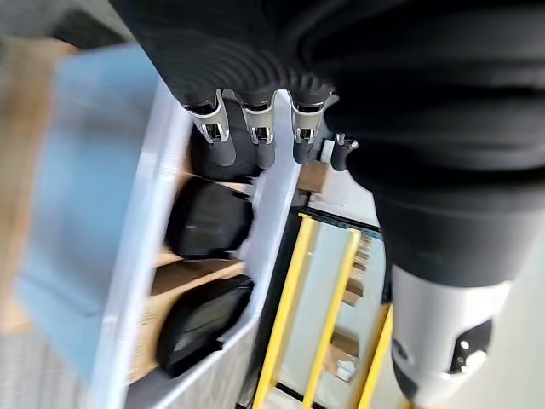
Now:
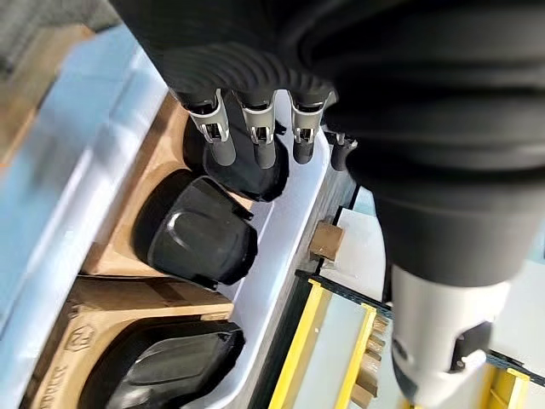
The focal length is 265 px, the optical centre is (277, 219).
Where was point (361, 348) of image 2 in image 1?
[349, 263]
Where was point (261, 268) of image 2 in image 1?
[260, 226]
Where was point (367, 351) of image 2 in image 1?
[354, 264]
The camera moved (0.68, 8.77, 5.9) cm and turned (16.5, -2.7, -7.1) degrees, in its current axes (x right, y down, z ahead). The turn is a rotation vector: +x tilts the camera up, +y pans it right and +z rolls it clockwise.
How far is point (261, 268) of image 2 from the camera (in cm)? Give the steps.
In image 1: (260, 226)
Lens distortion: small
Without the rotation = (260, 226) rotated by (-16.5, 2.7, 7.1) degrees = (266, 303)
Shift in y = 303 − 268 = 35 px
Pixels from centre = 303 − 219 = 84 px
Depth = (focal length × move down − pixels from centre × move ahead) / shift = (265 × 8.77 − 84 × 5.9) / 35 = (2324.05 − 495.6) / 35 = 1828.45 / 35 = 52.2 cm
